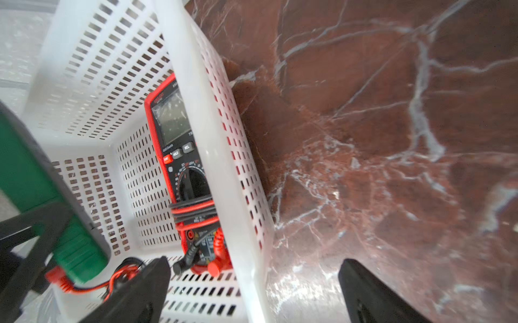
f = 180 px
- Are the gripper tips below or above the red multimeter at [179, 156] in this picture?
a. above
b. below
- b
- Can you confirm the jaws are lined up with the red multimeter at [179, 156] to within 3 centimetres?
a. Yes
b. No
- b
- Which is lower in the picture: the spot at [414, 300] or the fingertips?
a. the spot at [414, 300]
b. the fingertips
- a
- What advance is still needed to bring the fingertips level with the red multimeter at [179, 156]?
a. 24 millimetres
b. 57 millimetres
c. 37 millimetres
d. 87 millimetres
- d
